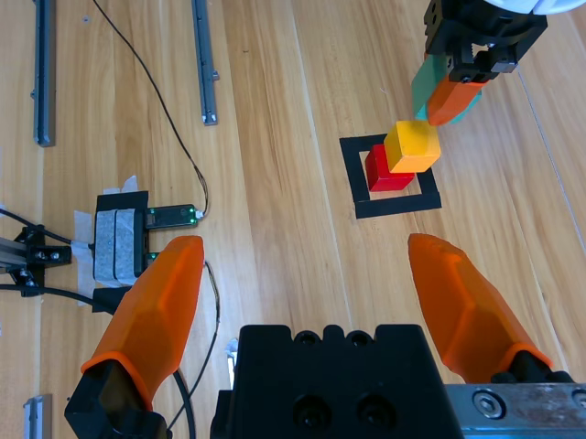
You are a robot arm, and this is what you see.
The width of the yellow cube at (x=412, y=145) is 5.1 cm.
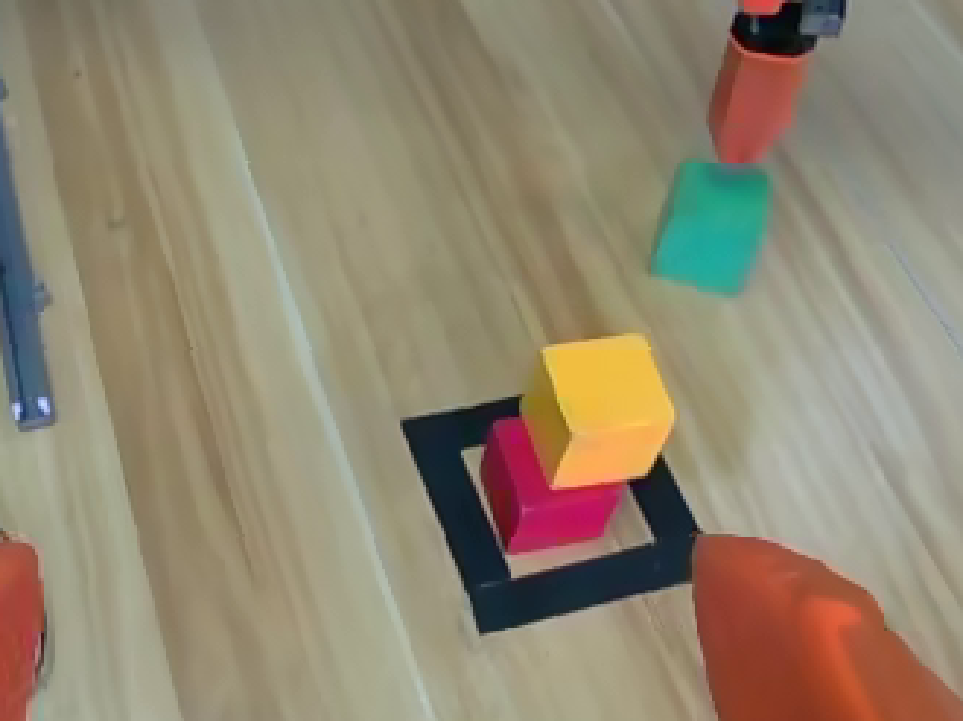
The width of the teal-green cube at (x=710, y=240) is 4.2 cm.
